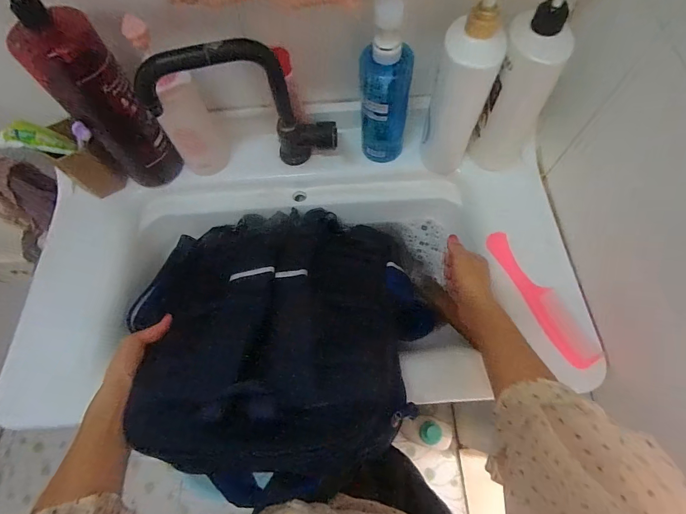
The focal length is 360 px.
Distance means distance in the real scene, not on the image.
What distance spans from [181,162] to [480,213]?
0.50m

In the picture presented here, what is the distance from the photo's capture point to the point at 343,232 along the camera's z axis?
602mm

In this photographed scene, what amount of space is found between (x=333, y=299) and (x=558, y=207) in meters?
0.37

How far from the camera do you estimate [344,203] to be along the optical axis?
2.115ft

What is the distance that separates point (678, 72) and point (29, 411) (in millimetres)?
918

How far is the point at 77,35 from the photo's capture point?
40.7cm

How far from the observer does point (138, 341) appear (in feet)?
1.41

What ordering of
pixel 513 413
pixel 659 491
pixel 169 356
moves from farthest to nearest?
pixel 169 356 → pixel 513 413 → pixel 659 491

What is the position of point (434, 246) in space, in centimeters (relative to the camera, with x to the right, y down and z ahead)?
(16.4, -1.9, 64.4)

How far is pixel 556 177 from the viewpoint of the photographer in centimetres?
55.5

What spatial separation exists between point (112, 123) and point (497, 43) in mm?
502

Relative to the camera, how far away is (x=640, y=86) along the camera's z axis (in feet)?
1.34

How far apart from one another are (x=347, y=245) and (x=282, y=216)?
12.0 cm

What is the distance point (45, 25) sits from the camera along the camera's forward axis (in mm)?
392

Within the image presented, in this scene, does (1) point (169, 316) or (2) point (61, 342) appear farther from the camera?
(2) point (61, 342)

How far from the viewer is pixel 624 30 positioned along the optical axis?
0.41 m

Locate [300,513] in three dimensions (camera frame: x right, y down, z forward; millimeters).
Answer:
(-38, 235, 330)

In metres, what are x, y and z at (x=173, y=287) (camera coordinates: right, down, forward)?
(-0.249, 0.044, 0.532)

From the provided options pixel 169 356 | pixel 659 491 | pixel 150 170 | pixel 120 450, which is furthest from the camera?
pixel 150 170

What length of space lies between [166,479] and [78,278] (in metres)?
1.02

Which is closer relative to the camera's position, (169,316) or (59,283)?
(169,316)

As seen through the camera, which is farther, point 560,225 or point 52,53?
point 560,225

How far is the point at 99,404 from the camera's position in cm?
38.1
